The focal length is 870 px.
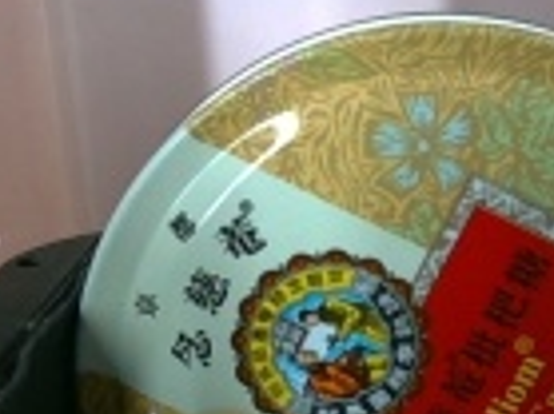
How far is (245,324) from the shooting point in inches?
2.82

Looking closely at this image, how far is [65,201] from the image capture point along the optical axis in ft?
0.704

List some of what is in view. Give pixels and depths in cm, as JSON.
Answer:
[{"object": "round candy tin", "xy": [444, 360], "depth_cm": 7.0}]

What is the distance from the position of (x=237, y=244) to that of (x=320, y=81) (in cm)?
1.5

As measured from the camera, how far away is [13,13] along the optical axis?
0.206 m

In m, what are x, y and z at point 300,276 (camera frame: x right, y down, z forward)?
(0.002, 0.006, 0.070)

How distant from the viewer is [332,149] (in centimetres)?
6.9

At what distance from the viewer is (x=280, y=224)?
0.070 meters

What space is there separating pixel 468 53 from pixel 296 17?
0.139 meters

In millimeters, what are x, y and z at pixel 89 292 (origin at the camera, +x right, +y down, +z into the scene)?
(-16, 7, 75)

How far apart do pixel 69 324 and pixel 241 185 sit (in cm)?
2.2

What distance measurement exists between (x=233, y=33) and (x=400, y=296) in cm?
14.4

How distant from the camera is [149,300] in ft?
0.238

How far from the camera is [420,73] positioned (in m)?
0.068

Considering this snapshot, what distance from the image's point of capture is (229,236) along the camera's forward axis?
71mm
